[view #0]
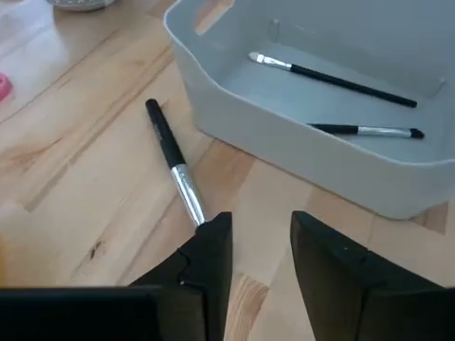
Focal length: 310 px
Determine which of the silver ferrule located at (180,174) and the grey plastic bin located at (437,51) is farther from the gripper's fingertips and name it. the grey plastic bin
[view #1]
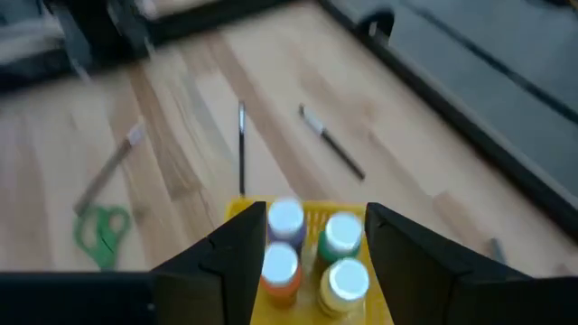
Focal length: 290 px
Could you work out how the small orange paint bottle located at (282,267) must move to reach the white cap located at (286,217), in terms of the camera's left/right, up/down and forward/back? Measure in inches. 0.1 inches to the right, 1.2 inches up and 0.8 inches forward
